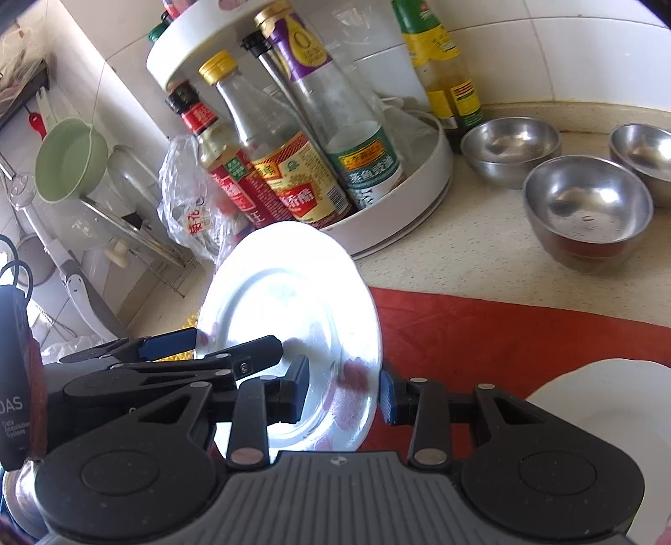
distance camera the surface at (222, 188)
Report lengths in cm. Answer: ~31.7 cm
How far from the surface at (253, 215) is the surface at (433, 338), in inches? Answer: ~9.1 in
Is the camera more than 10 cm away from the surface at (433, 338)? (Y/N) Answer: Y
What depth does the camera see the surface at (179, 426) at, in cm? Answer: ~6.2 cm
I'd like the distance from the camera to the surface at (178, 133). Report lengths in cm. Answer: ~38.3 cm
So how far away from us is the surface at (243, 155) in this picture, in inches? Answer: ~11.3 in
